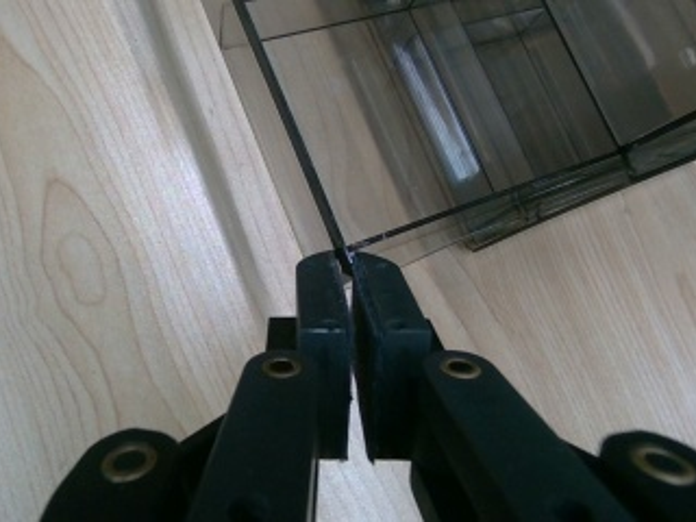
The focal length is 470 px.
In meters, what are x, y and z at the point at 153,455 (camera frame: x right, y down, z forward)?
(-0.024, 0.024, 0.055)

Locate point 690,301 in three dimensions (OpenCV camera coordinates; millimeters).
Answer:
(146, 17, 216)

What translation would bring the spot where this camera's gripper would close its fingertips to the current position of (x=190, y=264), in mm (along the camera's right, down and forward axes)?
(-52, -5, 44)

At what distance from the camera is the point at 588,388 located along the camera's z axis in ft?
0.628

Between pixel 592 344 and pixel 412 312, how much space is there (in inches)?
5.76

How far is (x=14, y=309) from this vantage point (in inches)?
5.40

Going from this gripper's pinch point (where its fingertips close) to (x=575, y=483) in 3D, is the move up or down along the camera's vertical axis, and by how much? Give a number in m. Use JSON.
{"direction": "down", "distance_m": 0.017}

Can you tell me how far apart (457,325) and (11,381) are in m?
0.150

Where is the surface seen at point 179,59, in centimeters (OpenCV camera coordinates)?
(-6.3, -7.5, 17.1)

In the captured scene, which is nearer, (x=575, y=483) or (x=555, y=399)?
(x=575, y=483)

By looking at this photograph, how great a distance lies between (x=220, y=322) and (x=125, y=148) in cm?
6.9

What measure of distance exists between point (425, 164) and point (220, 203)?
0.270 feet

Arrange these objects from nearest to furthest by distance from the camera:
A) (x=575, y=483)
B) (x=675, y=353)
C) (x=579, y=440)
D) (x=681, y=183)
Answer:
1. (x=575, y=483)
2. (x=579, y=440)
3. (x=675, y=353)
4. (x=681, y=183)

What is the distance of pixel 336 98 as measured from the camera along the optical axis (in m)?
0.186

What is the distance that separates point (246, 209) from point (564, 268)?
130 mm

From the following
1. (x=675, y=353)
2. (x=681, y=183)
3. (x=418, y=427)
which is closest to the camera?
(x=418, y=427)

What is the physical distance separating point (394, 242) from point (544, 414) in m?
0.087

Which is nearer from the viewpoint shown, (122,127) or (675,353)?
(122,127)

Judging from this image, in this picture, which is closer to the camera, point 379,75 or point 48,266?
point 48,266

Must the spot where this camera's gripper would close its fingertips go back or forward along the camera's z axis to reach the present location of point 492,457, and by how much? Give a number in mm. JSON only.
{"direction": "back", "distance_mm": 58}

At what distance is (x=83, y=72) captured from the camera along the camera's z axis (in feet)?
0.522

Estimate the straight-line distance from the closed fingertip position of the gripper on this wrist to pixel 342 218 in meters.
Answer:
0.067

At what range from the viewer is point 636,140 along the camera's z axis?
0.388 feet

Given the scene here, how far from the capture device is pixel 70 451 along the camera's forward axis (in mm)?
134

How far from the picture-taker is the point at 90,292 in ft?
0.475

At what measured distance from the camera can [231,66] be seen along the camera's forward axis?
0.579 ft

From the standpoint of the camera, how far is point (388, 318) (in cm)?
7.8
